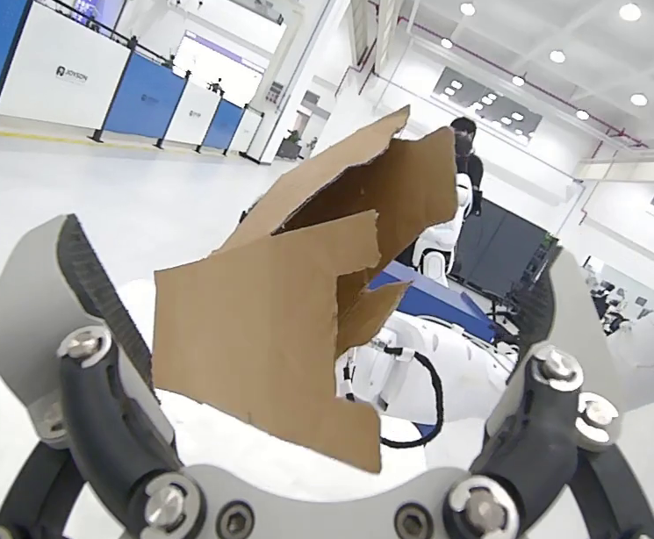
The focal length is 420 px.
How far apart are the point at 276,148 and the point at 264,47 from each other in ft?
5.386

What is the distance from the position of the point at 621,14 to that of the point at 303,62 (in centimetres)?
373.7

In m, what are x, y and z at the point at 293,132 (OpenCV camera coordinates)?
(-0.599, -2.458, 7.400)

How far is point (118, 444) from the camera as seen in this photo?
7.1 cm

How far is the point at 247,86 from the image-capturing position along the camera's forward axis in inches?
257.94

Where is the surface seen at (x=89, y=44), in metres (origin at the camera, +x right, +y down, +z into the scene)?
(-2.122, -2.002, 3.489)

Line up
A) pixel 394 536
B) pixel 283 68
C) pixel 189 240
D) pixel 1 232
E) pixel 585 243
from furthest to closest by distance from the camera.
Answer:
pixel 585 243
pixel 283 68
pixel 189 240
pixel 1 232
pixel 394 536

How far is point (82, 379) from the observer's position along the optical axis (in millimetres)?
76

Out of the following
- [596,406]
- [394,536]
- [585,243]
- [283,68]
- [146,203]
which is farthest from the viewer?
[585,243]

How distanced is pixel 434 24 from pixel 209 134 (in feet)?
13.274

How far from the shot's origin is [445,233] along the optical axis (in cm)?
255.3

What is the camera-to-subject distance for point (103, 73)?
3790 mm

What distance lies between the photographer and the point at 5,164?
2.661 m

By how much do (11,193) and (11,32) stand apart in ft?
4.664

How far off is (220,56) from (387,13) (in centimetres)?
271.3

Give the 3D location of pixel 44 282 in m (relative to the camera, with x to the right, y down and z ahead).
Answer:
(-0.058, 0.003, 0.085)

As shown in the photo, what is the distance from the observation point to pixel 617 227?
651.6 centimetres

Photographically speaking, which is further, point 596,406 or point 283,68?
point 283,68

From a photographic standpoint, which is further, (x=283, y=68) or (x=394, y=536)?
(x=283, y=68)

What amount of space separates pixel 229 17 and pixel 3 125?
4.313 m

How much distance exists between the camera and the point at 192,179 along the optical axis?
4792mm

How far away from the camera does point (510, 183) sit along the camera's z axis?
698.4 cm

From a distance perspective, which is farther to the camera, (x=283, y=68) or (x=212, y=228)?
(x=283, y=68)
